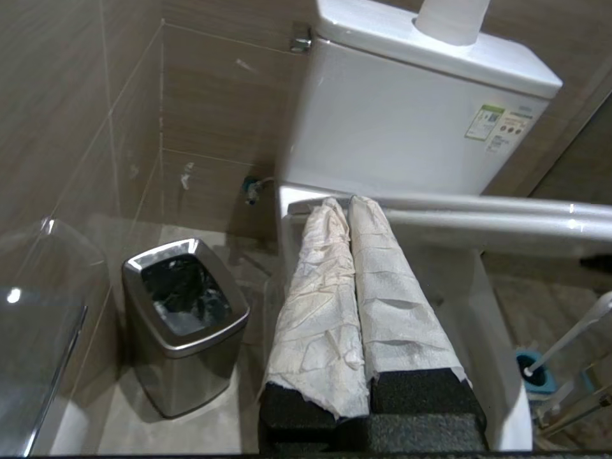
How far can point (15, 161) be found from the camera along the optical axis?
13.18 inches

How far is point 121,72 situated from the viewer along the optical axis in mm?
605

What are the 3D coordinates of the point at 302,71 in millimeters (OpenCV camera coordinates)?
(-6, -256, 682)

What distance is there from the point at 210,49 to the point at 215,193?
39.5 cm

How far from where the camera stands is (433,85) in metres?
0.66

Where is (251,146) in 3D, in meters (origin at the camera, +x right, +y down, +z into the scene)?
(-0.137, -0.207, 1.051)

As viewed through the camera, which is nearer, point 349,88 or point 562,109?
point 349,88

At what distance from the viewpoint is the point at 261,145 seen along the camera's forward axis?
1.05 m

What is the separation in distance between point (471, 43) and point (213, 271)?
607 millimetres

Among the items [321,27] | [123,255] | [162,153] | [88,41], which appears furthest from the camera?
[162,153]

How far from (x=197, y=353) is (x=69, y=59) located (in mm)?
476

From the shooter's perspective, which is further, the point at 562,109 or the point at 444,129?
the point at 562,109

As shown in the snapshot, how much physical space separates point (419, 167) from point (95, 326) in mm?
623

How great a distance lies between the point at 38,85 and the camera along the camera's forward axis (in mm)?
355

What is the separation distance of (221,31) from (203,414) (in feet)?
2.61

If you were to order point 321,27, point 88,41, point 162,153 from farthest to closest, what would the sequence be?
point 162,153
point 321,27
point 88,41

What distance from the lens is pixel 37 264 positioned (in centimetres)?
41.4

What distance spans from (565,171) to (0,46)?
3.758ft

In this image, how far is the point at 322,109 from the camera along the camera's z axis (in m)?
0.69

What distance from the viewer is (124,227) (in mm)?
783

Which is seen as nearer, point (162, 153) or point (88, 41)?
point (88, 41)

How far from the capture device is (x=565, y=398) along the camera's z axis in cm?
91.0

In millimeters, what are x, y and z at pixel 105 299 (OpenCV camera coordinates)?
(-342, 120, 709)
